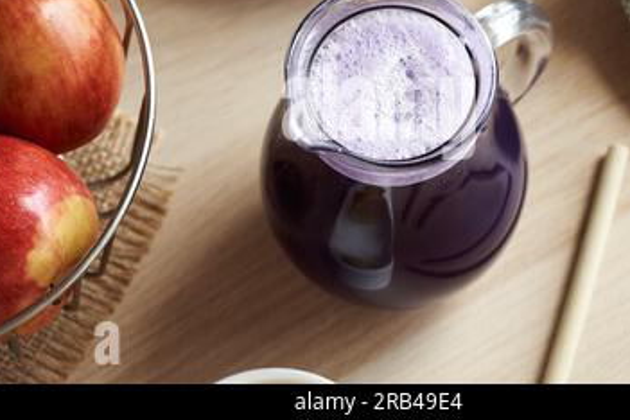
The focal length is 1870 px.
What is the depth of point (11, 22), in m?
0.82
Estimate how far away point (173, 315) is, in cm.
91.0
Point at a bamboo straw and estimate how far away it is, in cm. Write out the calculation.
Position in the image: (586, 268)
Endpoints: (553, 383), (621, 146)
Size in the image = √((621 - 553)² + (383 - 146)²) = 247 px
True size ≈ 12.0 cm
Depth = focal length × true size / size in the image = 1870 × 12.0 / 247 = 90.9 cm
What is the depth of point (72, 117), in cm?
84.4
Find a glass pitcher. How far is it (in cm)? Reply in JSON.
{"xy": [410, 192], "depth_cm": 79.5}
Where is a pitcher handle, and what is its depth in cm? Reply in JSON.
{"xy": [517, 42], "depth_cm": 87.4}
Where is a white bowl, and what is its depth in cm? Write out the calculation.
Position in the image: (275, 377)
Endpoints: (216, 383), (331, 381)
Size in the image = √((331 - 216)² + (383 - 381)²) = 115 px
True size ≈ 5.1 cm
Depth = focal length × true size / size in the image = 1870 × 5.1 / 115 = 82.9 cm
